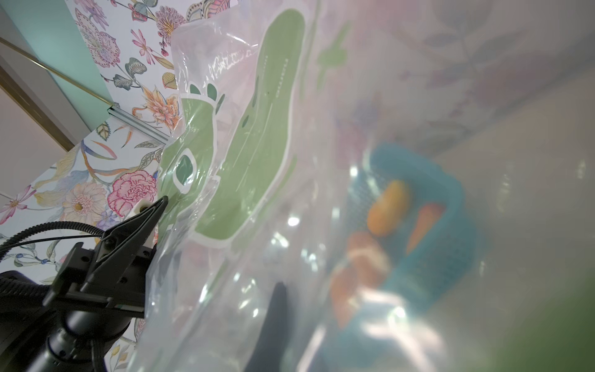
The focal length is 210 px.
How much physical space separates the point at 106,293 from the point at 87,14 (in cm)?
68.8

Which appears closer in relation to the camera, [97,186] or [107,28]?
[107,28]

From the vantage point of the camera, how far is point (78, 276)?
0.19 metres

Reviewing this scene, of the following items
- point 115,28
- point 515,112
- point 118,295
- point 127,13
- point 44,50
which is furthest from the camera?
point 44,50

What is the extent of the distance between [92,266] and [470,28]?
51.8cm

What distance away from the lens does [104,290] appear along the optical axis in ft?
0.60

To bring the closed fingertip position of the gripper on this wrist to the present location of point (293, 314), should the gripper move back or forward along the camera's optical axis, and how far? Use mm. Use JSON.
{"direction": "back", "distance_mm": 19}

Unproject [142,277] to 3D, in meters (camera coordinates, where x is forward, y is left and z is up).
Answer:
(0.213, 0.152, -0.095)

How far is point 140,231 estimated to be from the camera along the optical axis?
0.20 metres

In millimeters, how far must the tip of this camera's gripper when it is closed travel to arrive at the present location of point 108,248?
200

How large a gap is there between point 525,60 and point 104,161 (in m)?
1.12

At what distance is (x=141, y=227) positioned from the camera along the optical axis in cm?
19.8

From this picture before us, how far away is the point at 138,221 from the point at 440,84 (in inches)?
18.83

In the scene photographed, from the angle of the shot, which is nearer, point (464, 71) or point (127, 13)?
point (464, 71)

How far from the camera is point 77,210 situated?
67.8cm

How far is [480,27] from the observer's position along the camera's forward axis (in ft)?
0.94

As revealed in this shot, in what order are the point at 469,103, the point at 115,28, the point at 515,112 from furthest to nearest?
1. the point at 115,28
2. the point at 469,103
3. the point at 515,112

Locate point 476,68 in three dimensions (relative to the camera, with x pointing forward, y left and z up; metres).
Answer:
(0.324, -0.290, 0.160)

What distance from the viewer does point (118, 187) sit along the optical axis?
737 mm

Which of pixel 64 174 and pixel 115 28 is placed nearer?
pixel 115 28

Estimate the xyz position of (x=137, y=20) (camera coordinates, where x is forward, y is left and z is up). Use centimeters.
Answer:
(48.0, 35.5, 33.9)

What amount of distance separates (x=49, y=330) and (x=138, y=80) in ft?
2.17

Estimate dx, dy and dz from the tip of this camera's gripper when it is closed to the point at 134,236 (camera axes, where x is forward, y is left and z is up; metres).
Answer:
(0.095, 0.144, 0.000)

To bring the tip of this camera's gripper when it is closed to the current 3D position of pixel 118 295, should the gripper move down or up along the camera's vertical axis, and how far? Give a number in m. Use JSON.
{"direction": "down", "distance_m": 0.049}

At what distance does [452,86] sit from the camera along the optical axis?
0.35 meters

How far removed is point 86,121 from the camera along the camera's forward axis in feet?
4.33

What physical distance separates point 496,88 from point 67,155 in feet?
3.97
